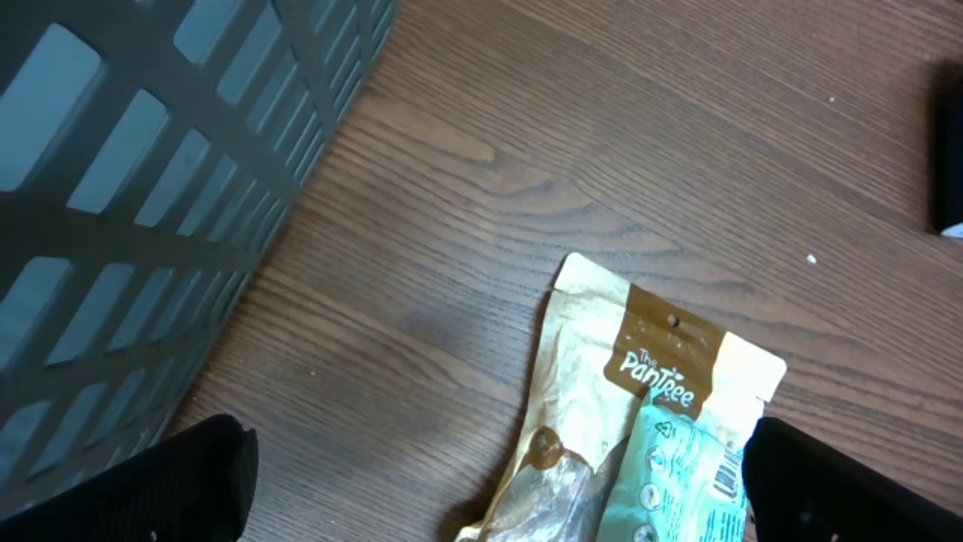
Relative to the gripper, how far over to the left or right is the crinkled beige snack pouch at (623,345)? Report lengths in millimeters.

The left/right gap between the gripper fingers and the crinkled beige snack pouch at (623,345) measures 80 millimeters to the right.

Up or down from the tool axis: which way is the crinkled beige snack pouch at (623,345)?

For pointing at the crinkled beige snack pouch at (623,345), the required vertical shift in gripper coordinates is down.

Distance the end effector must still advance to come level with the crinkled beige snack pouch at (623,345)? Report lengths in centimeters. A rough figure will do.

The gripper's remaining advance to be level with the crinkled beige snack pouch at (623,345) is 16 centimeters.

